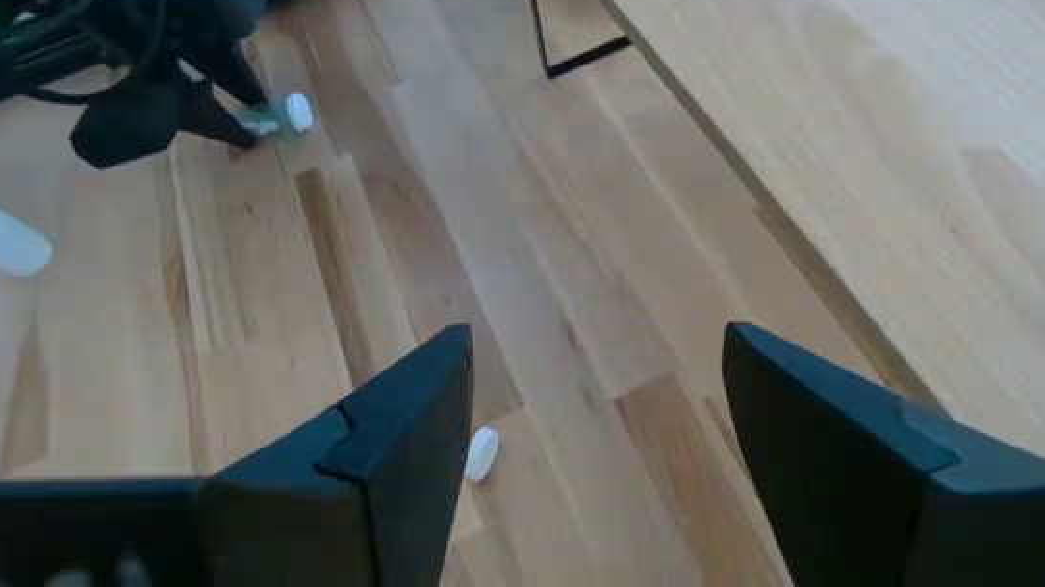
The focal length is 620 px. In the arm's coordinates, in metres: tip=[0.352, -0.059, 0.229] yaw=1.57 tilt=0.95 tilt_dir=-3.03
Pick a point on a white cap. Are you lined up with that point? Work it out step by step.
White cap: pixel (299, 114)
Where the gripper would land if it went straight down: (639, 538)
Error right in the picture: about -0.236 m
Error up in the picture: about 0.293 m
Picture right, in the arm's axes = (cos(yaw), sin(yaw)) = (cos(1.57), sin(1.57)) = (0.001, 1.000)
Picture up, in the arm's axes = (-sin(yaw), cos(yaw)) = (-1.000, 0.001)
Move = error right * picture right + error up * picture up = -0.236 * (0.001, 1.000) + 0.293 * (-1.000, 0.001) = (-0.293, -0.236) m
New position = tip + move = (0.352, -0.059) + (-0.293, -0.236) = (0.059, -0.295) m
Length of the move = sqrt((-0.293)^2 + (-0.236)^2) = 0.376 m
Lined up (within 0.02 m)? 0.376 >= 0.02, so no
